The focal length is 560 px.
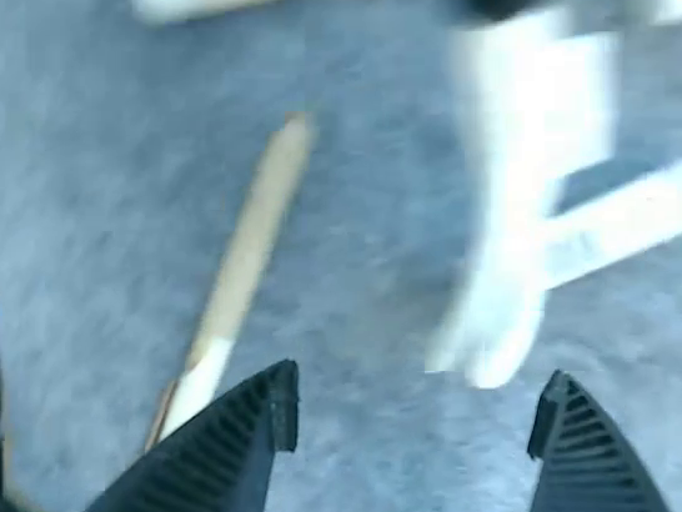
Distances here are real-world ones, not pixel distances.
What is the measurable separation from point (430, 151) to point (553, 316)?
5.7 cm

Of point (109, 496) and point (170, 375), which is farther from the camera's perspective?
point (170, 375)

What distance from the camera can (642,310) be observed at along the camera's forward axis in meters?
0.15

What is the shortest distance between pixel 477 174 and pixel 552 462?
8.3 centimetres

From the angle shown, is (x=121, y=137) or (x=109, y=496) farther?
(x=121, y=137)

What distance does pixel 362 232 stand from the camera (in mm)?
158

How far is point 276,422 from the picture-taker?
0.11m

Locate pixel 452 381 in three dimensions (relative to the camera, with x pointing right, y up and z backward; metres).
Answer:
(0.032, -0.036, -0.162)

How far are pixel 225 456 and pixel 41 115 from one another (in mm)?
117

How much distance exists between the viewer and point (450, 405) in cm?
16.3

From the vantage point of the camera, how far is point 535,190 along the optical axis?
151 millimetres

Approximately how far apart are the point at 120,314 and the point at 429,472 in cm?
10.3

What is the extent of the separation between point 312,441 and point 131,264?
0.247ft

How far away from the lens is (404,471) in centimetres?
16.7

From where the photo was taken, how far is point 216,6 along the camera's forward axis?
0.15 metres

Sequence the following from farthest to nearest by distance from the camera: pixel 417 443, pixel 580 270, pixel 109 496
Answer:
pixel 417 443 → pixel 580 270 → pixel 109 496

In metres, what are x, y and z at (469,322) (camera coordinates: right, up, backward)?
(0.036, -0.019, -0.158)

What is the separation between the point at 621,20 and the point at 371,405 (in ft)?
0.40

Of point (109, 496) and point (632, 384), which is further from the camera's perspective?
point (632, 384)

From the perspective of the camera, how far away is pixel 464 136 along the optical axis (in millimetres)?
153

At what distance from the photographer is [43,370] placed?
0.563ft

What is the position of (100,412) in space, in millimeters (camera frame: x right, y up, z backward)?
(-74, -48, -173)

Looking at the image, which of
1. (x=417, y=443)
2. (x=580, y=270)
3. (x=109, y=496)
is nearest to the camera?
(x=109, y=496)
